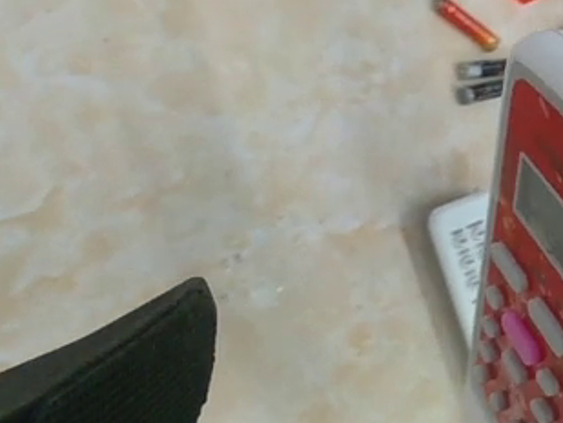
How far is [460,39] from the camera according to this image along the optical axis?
44.4 centimetres

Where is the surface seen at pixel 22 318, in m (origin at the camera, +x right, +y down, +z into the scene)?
(-0.098, 0.042, 0.339)

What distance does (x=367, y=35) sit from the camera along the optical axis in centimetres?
41.8

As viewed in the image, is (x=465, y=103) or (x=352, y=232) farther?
(x=465, y=103)

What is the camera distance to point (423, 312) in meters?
0.413

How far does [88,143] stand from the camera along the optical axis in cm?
35.6

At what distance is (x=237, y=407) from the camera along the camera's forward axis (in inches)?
14.47

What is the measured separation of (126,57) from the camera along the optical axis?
366 mm

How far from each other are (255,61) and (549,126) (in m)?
0.261

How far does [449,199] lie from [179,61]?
0.159 m

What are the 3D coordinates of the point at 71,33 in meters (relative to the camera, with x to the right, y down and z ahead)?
(-0.086, -0.076, 0.358)

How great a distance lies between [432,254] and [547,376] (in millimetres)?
252

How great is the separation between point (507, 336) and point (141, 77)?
0.769ft

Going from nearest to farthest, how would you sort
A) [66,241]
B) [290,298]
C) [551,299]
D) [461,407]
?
[551,299], [66,241], [290,298], [461,407]

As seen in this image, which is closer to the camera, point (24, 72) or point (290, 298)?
point (24, 72)

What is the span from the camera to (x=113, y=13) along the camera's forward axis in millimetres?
366

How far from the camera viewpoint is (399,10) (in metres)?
0.430

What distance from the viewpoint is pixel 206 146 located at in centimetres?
37.7

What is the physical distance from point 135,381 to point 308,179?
0.943ft

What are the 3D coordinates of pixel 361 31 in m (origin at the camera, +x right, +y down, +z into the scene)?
(0.043, -0.095, 0.417)

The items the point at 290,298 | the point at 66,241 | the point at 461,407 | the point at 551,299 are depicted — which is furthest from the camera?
the point at 461,407

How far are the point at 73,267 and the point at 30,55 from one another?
0.089 m

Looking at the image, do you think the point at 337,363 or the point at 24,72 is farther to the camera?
the point at 337,363
